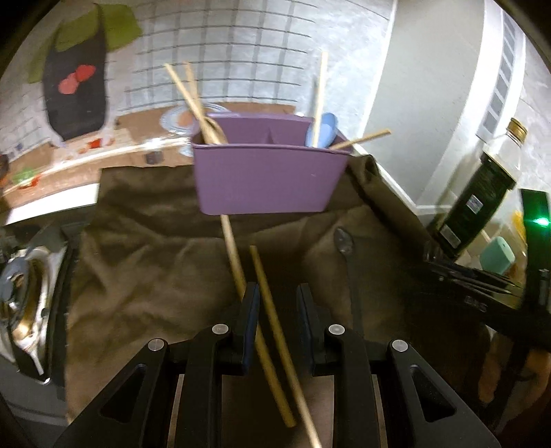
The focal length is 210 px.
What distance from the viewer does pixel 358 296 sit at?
0.21 m

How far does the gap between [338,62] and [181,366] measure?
0.41 meters

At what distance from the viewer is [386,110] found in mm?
292

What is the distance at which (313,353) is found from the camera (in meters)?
0.07

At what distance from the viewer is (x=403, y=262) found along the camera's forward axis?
9.92 inches

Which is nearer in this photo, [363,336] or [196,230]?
[363,336]

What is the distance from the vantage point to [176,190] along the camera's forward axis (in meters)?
0.28

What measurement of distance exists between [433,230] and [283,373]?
0.988 feet

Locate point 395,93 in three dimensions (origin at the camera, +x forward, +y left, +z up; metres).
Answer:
(0.261, -0.201, 0.236)

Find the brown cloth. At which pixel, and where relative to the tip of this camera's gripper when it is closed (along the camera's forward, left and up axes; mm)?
(145, 262), offset (66, 142, 3)

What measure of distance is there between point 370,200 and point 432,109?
178 mm

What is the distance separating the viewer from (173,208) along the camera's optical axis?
25.8cm

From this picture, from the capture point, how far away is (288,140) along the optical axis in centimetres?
27.1

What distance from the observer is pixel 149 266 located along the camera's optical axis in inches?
7.71

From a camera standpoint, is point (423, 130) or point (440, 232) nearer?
point (423, 130)

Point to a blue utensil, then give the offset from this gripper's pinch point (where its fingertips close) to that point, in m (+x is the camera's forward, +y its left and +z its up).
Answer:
(324, 131), offset (0.124, -0.064, 0.169)

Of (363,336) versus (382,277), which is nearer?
(363,336)

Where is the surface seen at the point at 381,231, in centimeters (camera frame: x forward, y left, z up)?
(28.3, -15.2, 0.2)

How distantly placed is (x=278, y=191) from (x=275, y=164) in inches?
1.58

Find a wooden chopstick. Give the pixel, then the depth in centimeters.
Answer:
(272, 321), 18.3 centimeters
